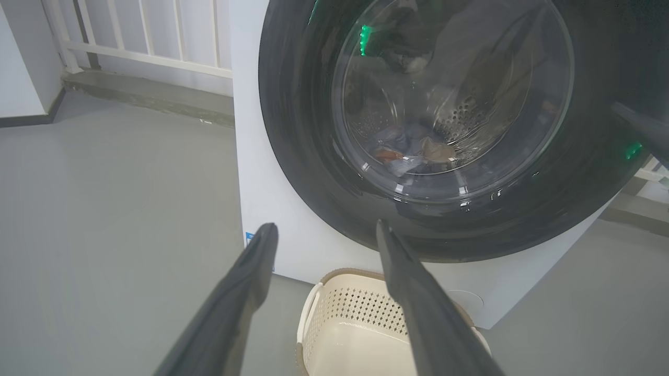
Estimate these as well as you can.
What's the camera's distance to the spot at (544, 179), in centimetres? 33.7 centimetres
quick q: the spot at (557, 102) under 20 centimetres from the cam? nope
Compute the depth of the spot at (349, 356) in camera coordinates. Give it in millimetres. 523 millimetres
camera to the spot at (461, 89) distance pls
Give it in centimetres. 33.6 centimetres
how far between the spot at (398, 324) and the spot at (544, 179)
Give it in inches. 15.9 inches
